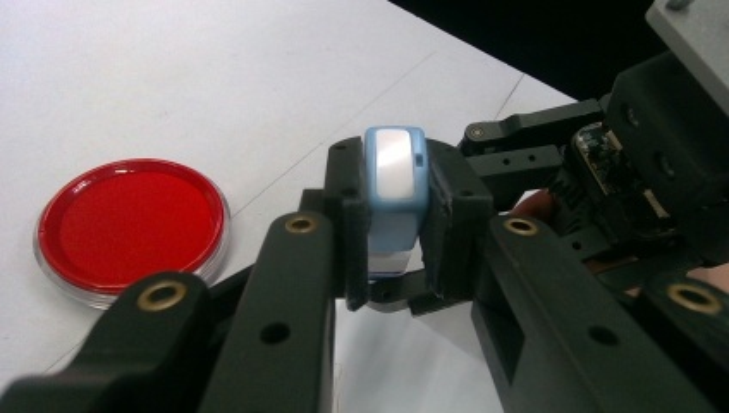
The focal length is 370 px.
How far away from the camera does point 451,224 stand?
0.278 ft

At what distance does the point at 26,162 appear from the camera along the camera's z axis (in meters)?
0.191

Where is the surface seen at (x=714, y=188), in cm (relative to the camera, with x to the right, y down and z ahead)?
(9.3, -0.5, 9.9)

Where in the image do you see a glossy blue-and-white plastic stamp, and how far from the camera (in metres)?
[394,195], 0.097 metres

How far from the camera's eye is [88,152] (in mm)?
204

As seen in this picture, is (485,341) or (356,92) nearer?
(485,341)

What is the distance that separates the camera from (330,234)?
77 millimetres

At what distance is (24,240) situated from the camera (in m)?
0.168

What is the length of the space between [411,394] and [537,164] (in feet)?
0.383

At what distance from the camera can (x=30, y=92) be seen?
21.8cm

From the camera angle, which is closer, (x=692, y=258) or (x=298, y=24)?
(x=692, y=258)

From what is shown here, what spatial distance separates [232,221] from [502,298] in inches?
6.38

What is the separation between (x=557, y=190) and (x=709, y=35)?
0.071m

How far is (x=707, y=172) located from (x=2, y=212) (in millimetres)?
268

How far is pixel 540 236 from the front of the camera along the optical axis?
0.075 metres

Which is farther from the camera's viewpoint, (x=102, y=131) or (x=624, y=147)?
(x=102, y=131)

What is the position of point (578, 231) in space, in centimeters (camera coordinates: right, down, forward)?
(7.8, 0.9, 13.5)

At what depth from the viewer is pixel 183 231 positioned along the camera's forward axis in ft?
0.582
